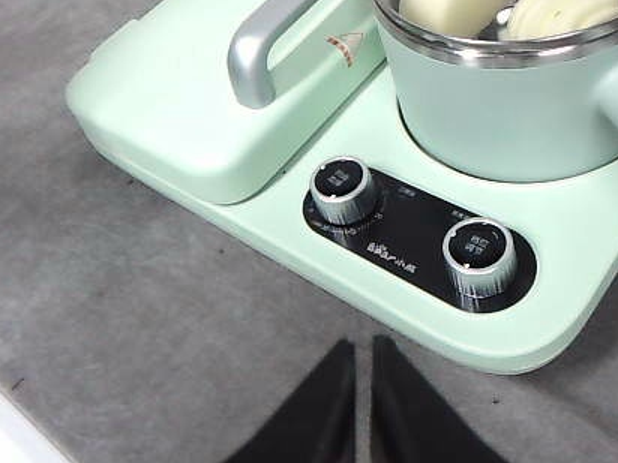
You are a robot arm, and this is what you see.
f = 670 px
The depth of the surface at x=11, y=14 is 70.4 centimetres.
Out of the surface at x=32, y=168 and the small steamer at pixel x=543, y=83, the one further from the camera is the surface at x=32, y=168.
The scene depth at the surface at x=372, y=282 is 33.2 centimetres.
The estimated distance from the surface at x=362, y=140 to the small steamer at pixel x=543, y=83 is 12.9 centimetres.
